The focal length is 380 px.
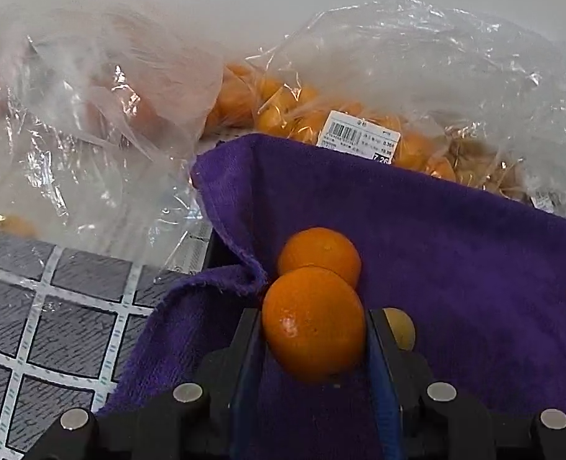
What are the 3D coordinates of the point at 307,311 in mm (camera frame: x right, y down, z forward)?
(7, 22, 103)

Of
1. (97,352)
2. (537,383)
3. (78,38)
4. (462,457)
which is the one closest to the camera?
(462,457)

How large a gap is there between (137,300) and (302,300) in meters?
0.094

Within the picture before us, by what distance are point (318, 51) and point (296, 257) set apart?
0.190m

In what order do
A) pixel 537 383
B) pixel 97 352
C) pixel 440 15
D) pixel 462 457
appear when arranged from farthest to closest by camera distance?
pixel 440 15 > pixel 537 383 > pixel 97 352 > pixel 462 457

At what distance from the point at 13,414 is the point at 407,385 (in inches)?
5.81

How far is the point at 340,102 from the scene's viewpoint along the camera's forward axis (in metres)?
0.291

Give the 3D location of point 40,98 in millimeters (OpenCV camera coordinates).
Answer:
(-148, -77, 186)

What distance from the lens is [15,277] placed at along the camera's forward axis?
15.0 cm

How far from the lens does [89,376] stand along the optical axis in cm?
13.4

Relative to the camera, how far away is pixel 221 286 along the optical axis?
137 millimetres

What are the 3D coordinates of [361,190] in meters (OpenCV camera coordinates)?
(0.049, -0.025, 0.235)

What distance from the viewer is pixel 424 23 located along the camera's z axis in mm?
249

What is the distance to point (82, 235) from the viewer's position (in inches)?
6.94

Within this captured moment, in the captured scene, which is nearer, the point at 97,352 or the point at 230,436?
the point at 230,436

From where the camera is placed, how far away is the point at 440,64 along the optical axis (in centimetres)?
29.3

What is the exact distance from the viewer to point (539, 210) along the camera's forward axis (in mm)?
250

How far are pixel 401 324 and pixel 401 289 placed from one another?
4.8cm

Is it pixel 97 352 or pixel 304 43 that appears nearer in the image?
pixel 97 352

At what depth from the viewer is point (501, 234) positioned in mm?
250

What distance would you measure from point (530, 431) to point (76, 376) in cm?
15.6

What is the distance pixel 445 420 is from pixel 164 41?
294 mm

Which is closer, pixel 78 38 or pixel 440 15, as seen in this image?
pixel 78 38
